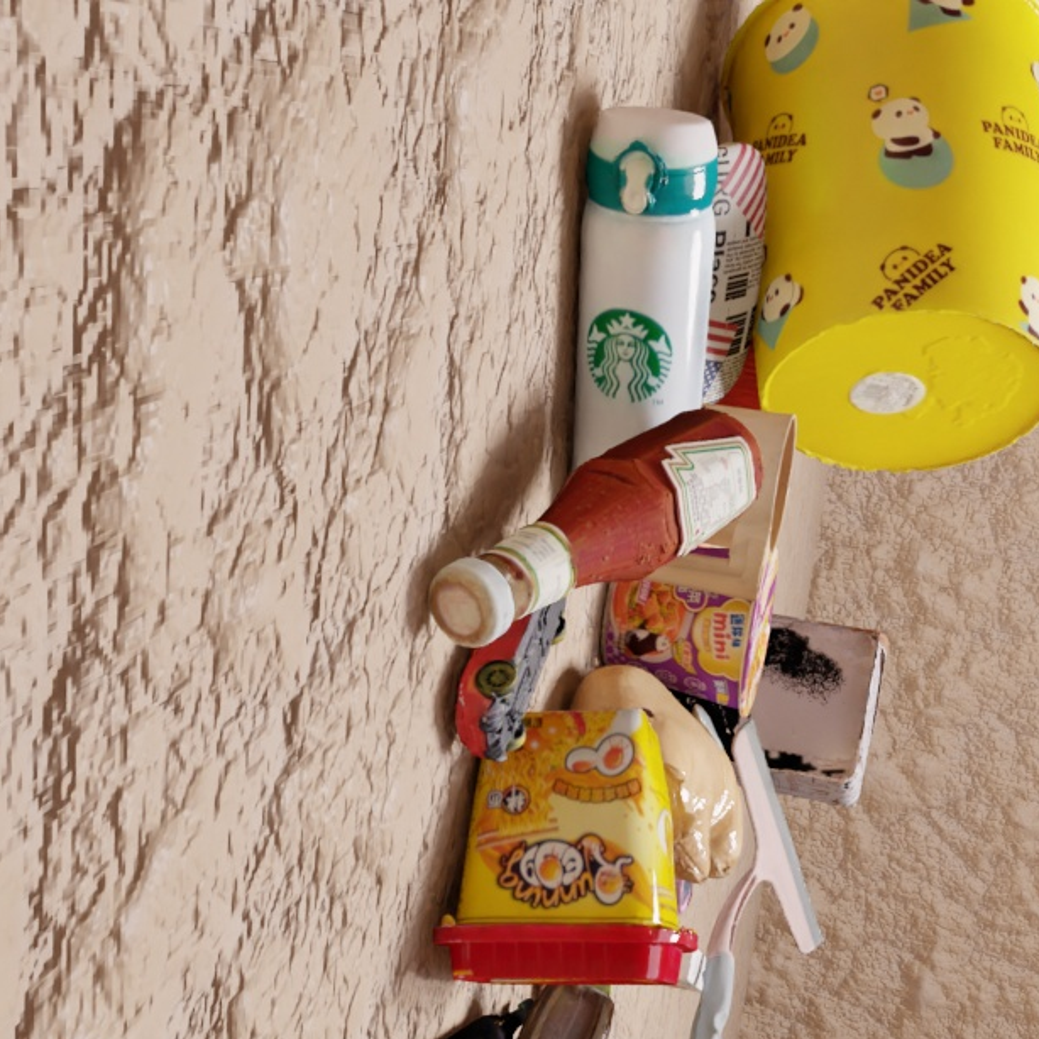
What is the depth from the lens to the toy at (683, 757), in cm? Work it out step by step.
Opposite edges: (601, 666), (732, 871)
True span across the line of sight ≈ 14.1 cm
Apparent span = sqrt((732 - 601)^2 + (871 - 666)^2) = 243 px
Focal length ≈ 1550 px
Depth = focal length * true span / apparent span = 1550 * 14.1 / 243 = 89.9 cm
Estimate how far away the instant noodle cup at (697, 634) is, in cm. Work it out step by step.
Opposite edges: (601, 642), (767, 642)
True span across the line of sight ≈ 10.7 cm
Apparent span = 767 - 601 = 166 px
Depth = focal length * true span / apparent span = 1550 * 10.7 / 166 = 99.9 cm
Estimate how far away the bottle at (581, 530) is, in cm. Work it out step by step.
Opposite edges: (432, 618), (756, 441)
True span across the line of sight ≈ 16.2 cm
Apparent span = sqrt((756 - 432)^2 + (618 - 441)^2) = 369 px
Depth = focal length * true span / apparent span = 1550 * 16.2 / 369 = 68.0 cm
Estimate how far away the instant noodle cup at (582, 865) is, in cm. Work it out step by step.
Opposite edges: (565, 712), (565, 984)
True span across the line of sight ≈ 12.9 cm
Apparent span = 984 - 712 = 272 px
Depth = focal length * true span / apparent span = 1550 * 12.9 / 272 = 73.5 cm
